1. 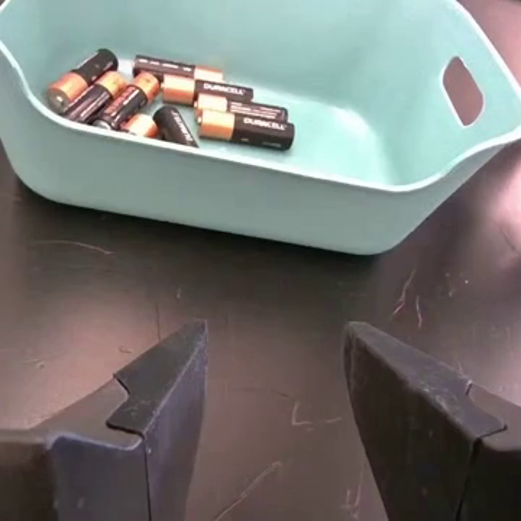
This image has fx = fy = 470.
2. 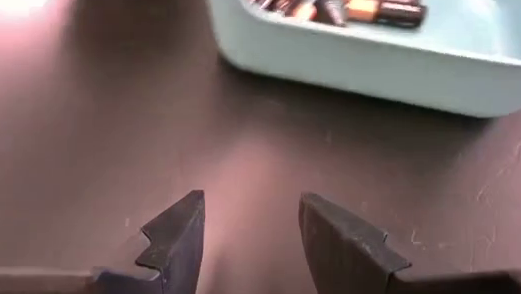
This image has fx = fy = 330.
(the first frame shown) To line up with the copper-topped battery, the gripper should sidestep left.
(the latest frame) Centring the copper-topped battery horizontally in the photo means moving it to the left.
